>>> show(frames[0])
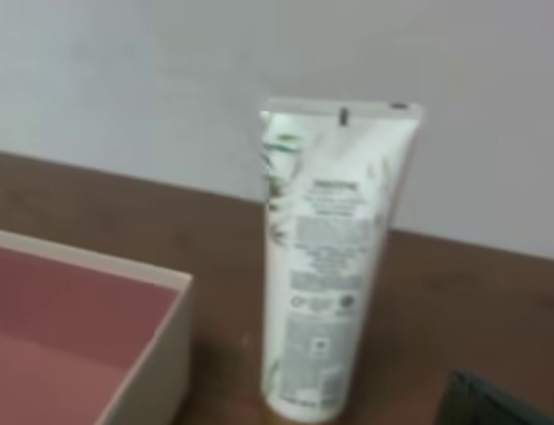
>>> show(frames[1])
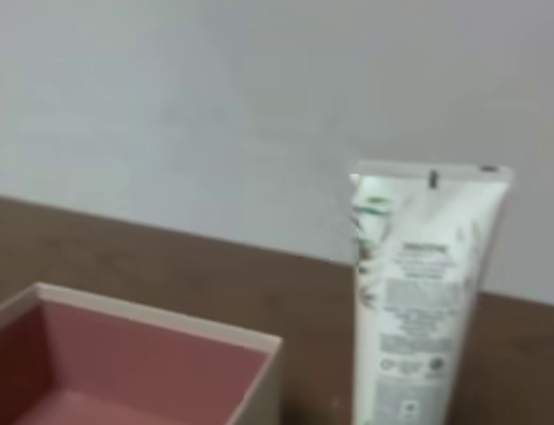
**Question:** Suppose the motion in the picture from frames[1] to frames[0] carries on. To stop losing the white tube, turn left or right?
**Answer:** left

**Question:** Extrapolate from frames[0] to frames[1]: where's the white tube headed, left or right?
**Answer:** right

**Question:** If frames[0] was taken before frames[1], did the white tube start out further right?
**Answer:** no

